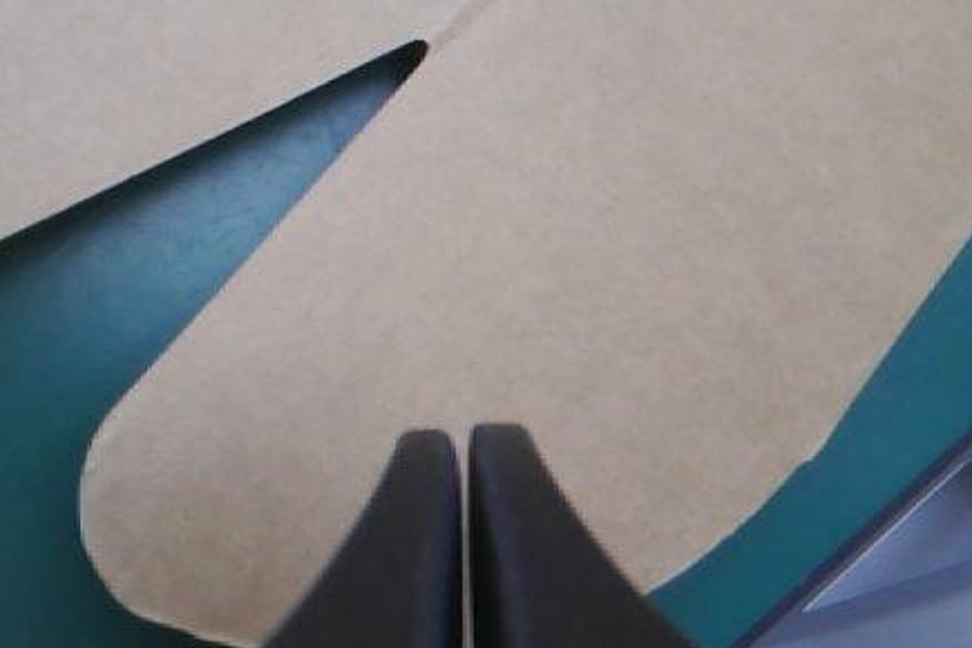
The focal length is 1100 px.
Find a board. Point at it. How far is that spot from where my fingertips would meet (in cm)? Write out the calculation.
Where the fingertips would meet: at (467, 509), depth ≈ 12.0 cm
Board: at (642, 186), depth ≈ 20.7 cm
Forward = object depth - fingertip depth = 20.7 - 12.0 = 8.7 cm
Right of the fingertips ≈ 3.4 cm
Down from the fingertips ≈ -3.8 cm
Total distance = sqrt(forward^2 + right^2 + down^2) = sqrt(8.7^2 + 3.4^2 + (-3.8)^2) = 10.1 cm
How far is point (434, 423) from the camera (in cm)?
19.2
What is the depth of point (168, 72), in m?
0.19
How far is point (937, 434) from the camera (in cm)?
21.5
